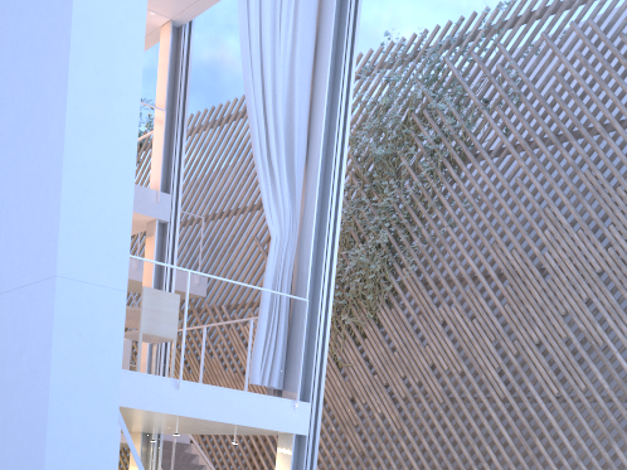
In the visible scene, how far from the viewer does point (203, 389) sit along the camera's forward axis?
5.11m

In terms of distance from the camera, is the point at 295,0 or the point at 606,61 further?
the point at 606,61

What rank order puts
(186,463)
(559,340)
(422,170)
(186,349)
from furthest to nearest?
(186,349)
(186,463)
(422,170)
(559,340)

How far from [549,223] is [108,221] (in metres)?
4.29

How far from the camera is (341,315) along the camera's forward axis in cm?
785

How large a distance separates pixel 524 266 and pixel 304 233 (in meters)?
1.80

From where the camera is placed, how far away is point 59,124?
2.96 metres

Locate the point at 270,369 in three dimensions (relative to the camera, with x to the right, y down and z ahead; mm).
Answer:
(-228, 645, 5461)

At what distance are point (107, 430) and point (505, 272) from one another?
446 centimetres

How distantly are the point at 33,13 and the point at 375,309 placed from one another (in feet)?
15.8

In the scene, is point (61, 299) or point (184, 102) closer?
point (61, 299)

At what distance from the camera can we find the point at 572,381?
6.30 metres

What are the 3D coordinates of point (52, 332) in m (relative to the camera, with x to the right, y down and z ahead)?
(-0.67, 0.24, 2.81)

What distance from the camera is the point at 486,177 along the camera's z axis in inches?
287

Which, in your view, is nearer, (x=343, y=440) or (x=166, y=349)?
(x=166, y=349)

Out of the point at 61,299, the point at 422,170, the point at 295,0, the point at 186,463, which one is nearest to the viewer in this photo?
the point at 61,299

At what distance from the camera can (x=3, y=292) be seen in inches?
126

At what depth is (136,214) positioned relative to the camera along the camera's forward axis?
7.17 metres

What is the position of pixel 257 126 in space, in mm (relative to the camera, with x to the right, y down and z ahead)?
(-264, -470, 5619)

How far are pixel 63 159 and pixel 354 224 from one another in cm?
538

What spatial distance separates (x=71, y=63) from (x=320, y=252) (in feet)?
9.15

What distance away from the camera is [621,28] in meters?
6.84

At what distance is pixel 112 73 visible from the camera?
302 centimetres
